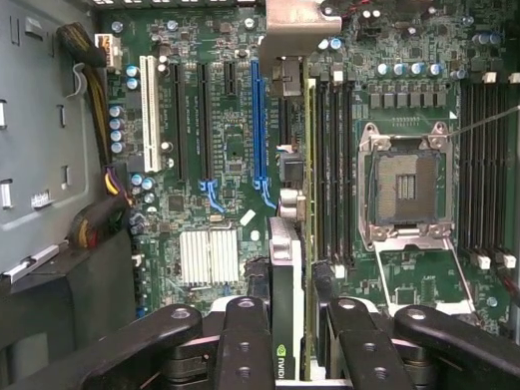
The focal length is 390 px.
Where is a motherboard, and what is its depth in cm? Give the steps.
Location: (210, 137)
Endpoints: (126, 165), (514, 151)
Size in pixels = √((514 - 126)² + (165 - 151)²) = 388 px
True size ≈ 30.7 cm
Distance from the camera = focal length × true size / size in pixels = 390 × 30.7 / 388 = 30.9 cm
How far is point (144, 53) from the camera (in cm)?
29.8
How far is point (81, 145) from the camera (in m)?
0.269
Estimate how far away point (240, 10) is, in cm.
29.8
